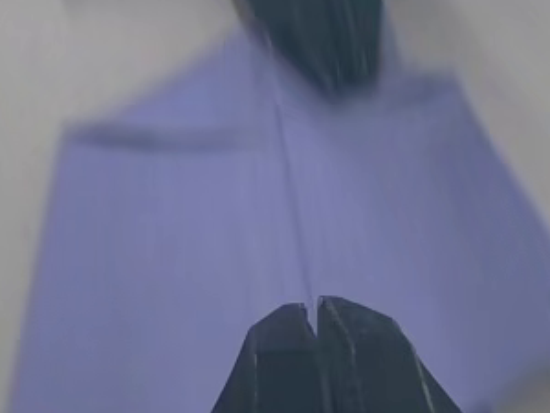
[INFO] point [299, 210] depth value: 0.15 m
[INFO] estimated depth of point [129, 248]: 0.15 m
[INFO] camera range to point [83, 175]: 0.16 m
